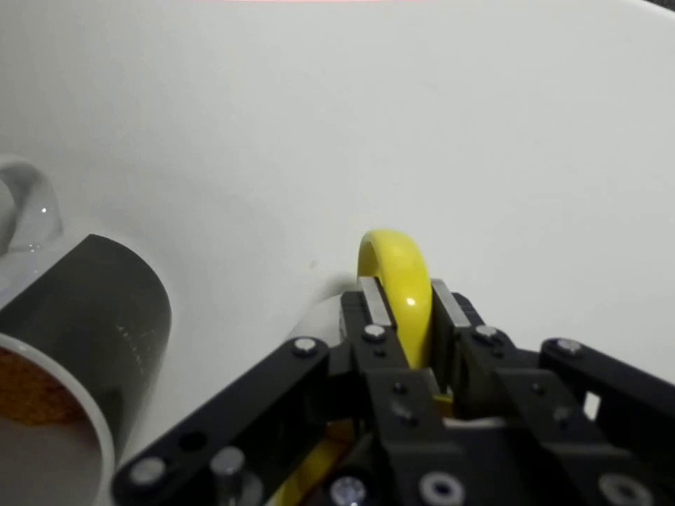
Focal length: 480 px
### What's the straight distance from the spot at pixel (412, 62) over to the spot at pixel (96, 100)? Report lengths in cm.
Around 13.9 centimetres

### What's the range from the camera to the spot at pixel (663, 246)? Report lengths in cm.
Around 26.3 centimetres

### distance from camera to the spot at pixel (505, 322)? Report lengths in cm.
Around 26.6 centimetres

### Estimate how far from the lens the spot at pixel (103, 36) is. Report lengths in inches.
Around 7.7 inches

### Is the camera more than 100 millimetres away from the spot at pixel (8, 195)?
Yes

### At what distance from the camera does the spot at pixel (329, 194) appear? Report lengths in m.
Around 0.230 metres

